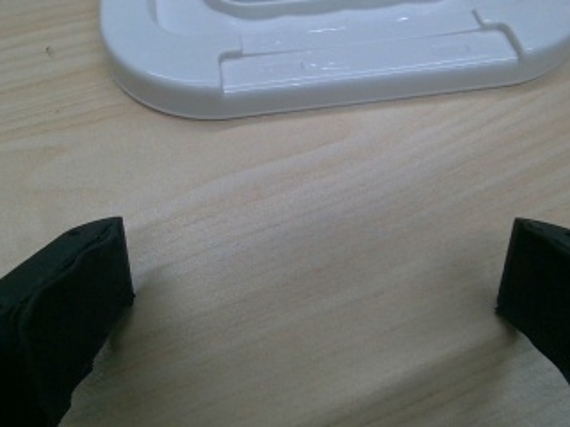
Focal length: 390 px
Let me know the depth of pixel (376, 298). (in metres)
0.098 metres

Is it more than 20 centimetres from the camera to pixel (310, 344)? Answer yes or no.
no

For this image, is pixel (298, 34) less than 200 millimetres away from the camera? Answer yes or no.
yes

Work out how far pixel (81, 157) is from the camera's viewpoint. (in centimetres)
11.6 centimetres

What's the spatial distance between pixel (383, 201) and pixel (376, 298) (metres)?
0.028 metres

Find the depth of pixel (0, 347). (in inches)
2.1 inches

